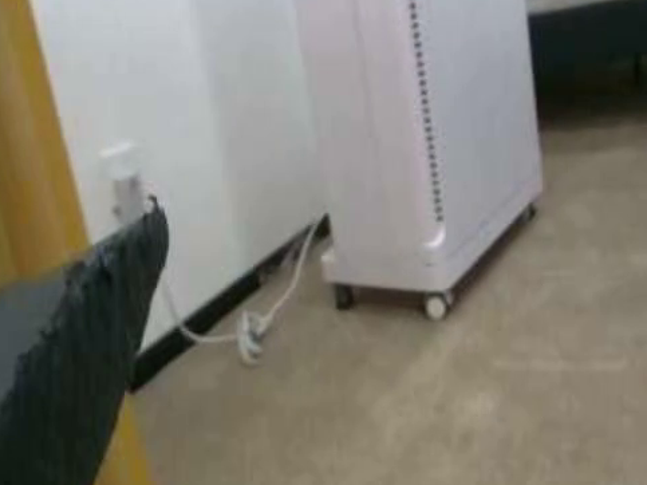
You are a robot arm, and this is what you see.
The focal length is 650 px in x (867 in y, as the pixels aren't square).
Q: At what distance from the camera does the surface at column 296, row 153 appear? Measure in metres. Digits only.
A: 1.827
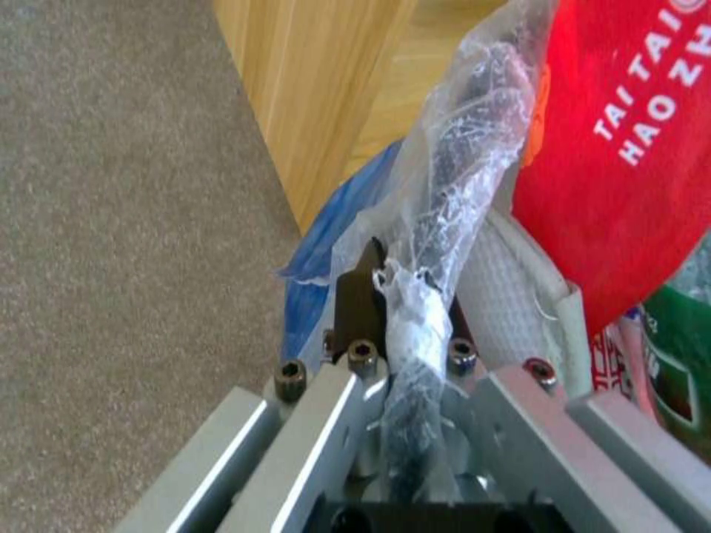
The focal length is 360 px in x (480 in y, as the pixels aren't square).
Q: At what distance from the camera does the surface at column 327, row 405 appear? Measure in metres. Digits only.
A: 0.081
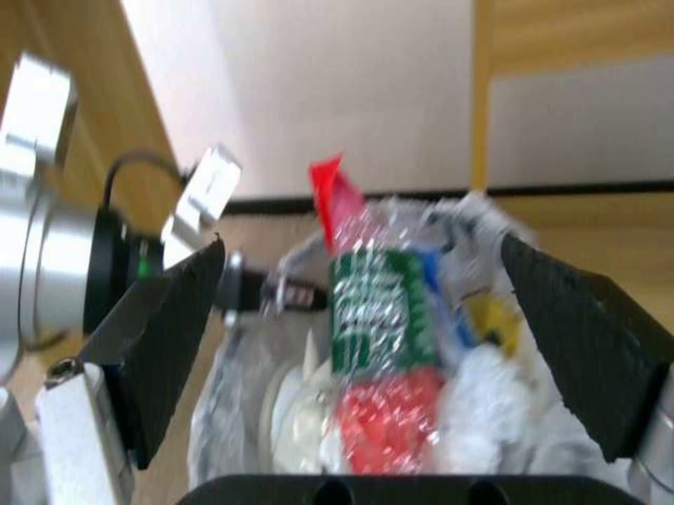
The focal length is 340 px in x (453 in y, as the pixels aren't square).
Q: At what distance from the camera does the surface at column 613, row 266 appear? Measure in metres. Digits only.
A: 0.577
